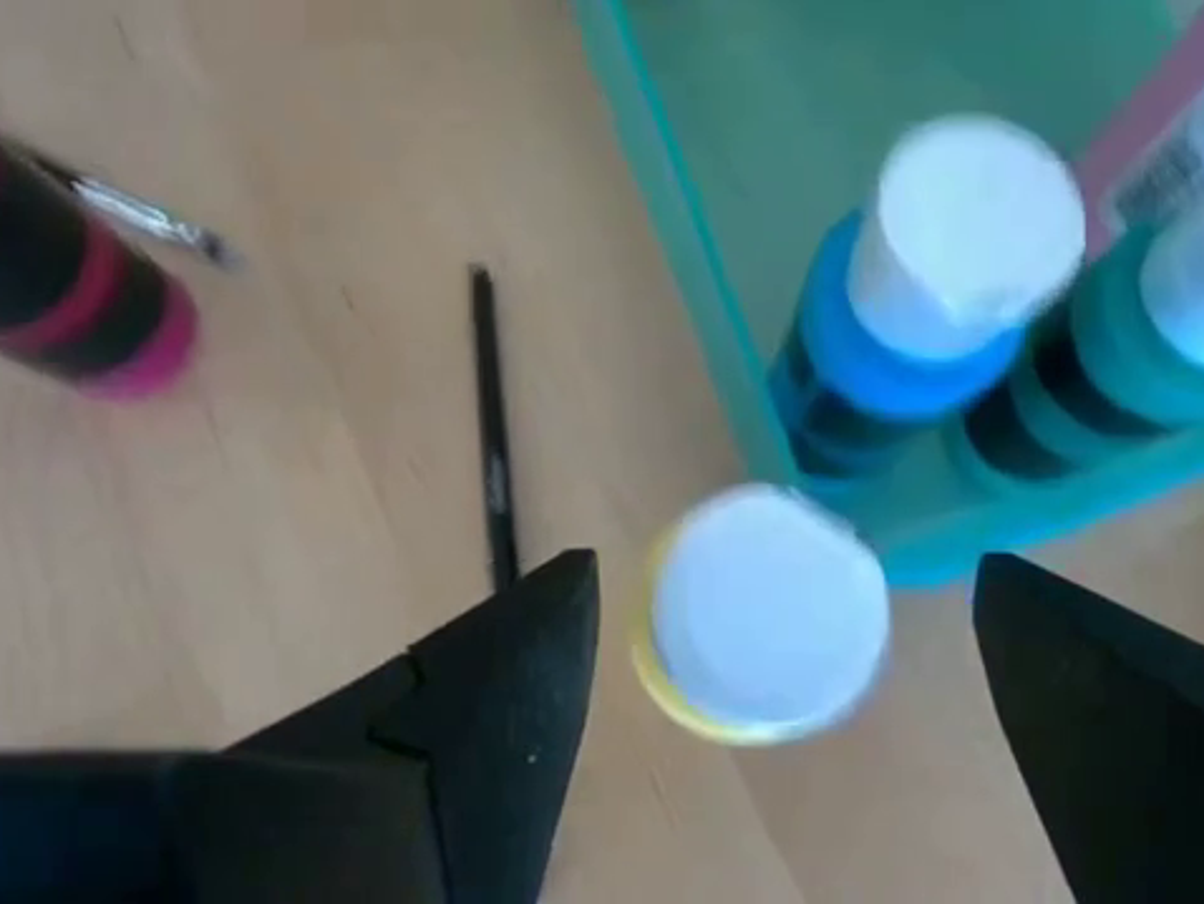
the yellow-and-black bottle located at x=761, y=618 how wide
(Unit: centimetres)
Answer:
2.7 cm
